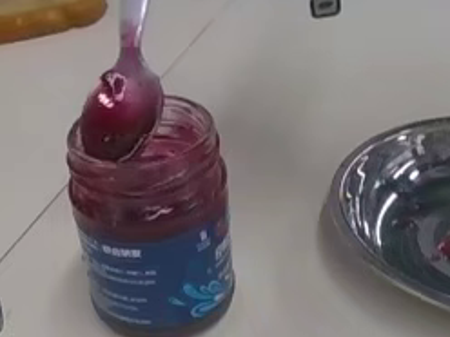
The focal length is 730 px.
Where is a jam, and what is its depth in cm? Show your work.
Location: (151, 169)
Edge pixels: (79, 237), (227, 205)
Apparent span = sqrt((227 - 79)^2 + (237 - 205)^2) = 151 px
Actual span: about 5.4 cm
Distance from the camera = focal length * actual span / apparent span = 730 * 5.4 / 151 = 26.1 cm
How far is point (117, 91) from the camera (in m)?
0.237
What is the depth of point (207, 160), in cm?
24.8
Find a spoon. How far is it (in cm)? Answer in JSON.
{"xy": [133, 49], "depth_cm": 24.7}
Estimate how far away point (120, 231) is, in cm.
25.0
